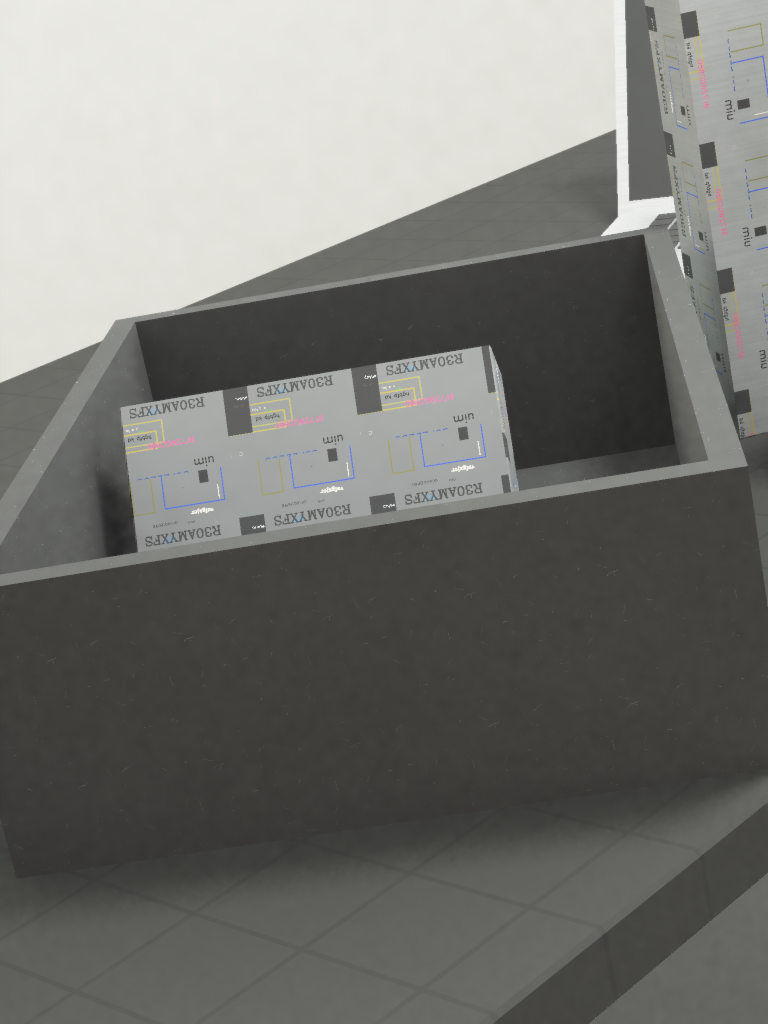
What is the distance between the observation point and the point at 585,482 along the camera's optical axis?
2.618ft

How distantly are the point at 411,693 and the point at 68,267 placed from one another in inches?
114.99

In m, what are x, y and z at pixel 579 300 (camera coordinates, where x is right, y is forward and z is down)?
(0.103, 1.161, -0.112)

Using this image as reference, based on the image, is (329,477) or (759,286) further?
(759,286)

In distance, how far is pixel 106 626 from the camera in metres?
0.815

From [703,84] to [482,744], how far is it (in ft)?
1.455

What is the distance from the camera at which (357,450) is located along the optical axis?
39.62 inches

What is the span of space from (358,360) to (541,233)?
1.956 ft

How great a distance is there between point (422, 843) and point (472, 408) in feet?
0.829

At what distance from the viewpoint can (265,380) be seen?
1184mm

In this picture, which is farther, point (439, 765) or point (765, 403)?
point (765, 403)

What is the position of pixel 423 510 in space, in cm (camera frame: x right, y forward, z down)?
(1.4, 80.3, -0.1)

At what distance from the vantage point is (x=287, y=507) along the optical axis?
1007 mm

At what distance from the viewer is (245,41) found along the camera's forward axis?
3.873 metres

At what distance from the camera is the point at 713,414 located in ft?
2.769

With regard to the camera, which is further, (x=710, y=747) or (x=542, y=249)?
(x=542, y=249)

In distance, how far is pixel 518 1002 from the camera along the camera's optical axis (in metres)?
0.708
